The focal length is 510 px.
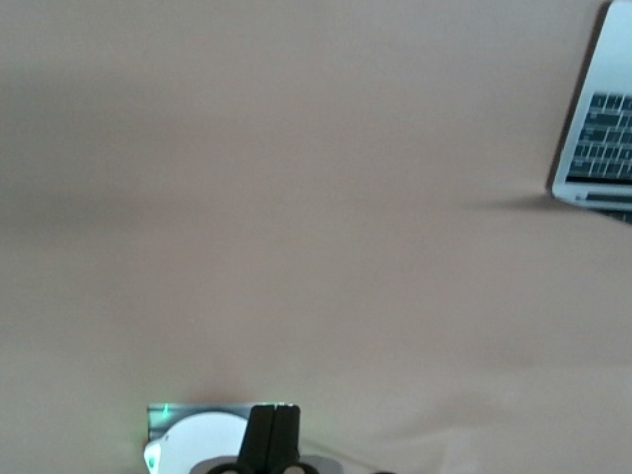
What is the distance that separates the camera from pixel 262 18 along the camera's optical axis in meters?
0.48

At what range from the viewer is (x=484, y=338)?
0.69 metres

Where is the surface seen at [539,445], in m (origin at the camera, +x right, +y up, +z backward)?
(0.354, -0.331, -0.800)

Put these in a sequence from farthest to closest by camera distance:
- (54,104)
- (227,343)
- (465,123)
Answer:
(227,343)
(465,123)
(54,104)

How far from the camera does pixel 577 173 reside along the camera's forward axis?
591mm

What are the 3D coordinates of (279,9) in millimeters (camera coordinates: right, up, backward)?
(-35, 215, -481)

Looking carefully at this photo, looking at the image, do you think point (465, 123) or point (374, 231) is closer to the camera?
point (465, 123)

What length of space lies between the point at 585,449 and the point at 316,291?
0.55 meters

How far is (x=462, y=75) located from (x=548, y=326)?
37.3cm

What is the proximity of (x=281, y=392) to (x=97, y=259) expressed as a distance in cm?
29.9

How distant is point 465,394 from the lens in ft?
2.40

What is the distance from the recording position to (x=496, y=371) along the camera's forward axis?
0.72 meters

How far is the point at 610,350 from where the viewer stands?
0.73 meters

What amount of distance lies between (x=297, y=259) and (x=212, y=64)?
9.31 inches

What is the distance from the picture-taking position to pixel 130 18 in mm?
468

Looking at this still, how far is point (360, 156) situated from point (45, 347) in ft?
1.46

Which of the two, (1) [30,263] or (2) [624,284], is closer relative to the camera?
(1) [30,263]

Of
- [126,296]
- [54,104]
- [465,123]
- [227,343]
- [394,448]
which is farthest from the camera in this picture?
[394,448]

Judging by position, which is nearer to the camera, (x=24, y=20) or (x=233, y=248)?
(x=24, y=20)

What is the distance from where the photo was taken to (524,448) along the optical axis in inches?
31.46

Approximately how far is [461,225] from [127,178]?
38.3 cm

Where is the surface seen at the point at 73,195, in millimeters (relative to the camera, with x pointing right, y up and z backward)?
(-258, 44, -534)

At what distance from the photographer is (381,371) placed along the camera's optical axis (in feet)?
2.27
